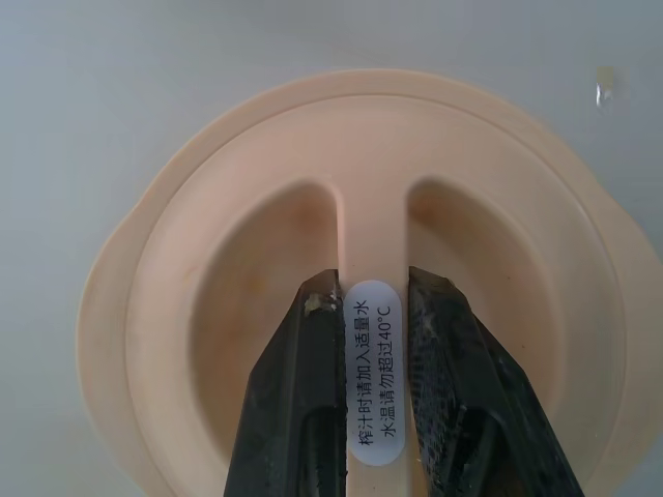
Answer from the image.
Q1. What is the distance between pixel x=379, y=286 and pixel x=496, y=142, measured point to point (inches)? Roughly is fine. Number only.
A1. 2

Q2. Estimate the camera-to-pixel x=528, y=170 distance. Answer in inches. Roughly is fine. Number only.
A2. 4

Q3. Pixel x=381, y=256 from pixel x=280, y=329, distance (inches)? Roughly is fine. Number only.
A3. 1

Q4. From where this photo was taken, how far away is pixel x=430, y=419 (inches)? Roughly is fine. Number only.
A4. 3

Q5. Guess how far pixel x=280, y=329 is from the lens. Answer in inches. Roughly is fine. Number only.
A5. 3

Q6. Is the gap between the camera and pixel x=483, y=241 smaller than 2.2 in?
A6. no

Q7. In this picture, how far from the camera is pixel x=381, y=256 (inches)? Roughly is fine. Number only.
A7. 3

